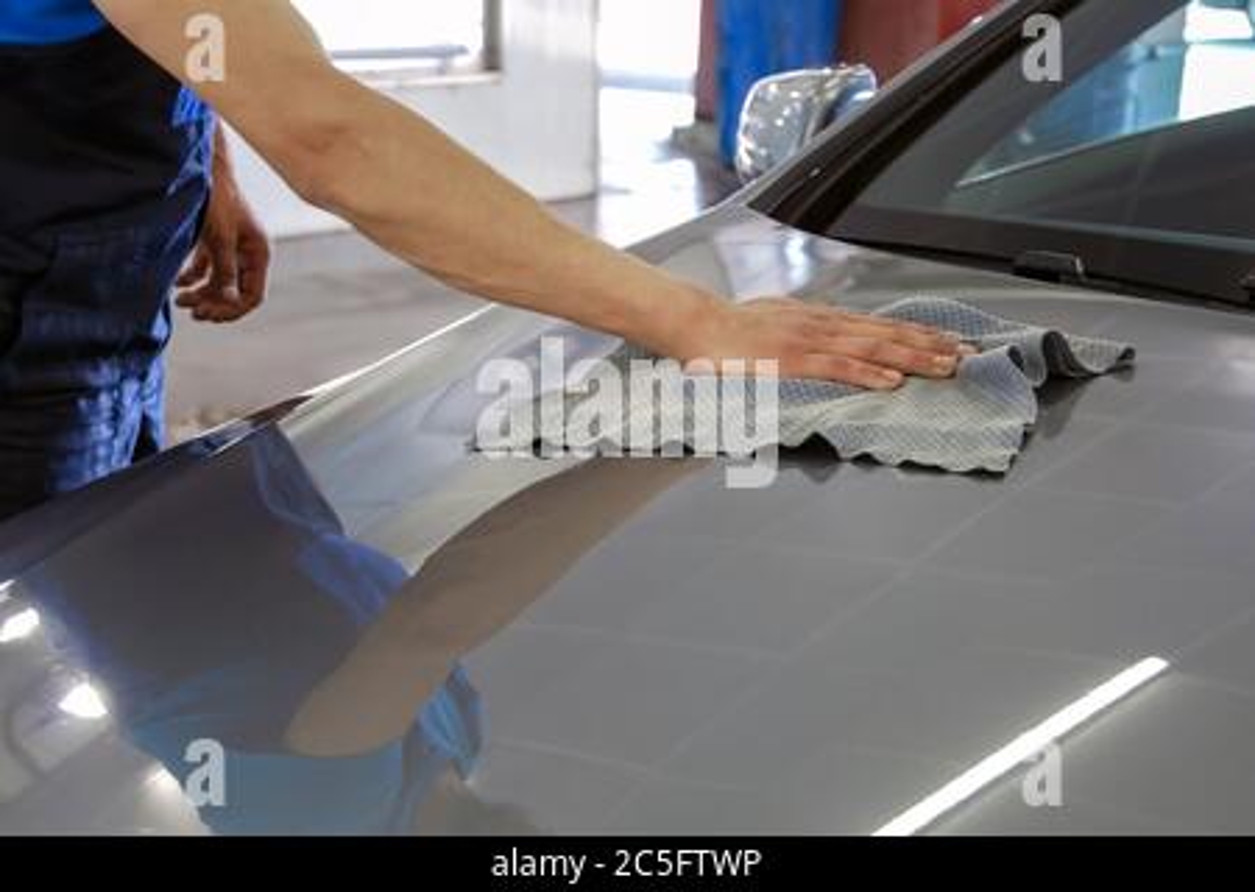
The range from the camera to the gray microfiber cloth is 1.81 metres.
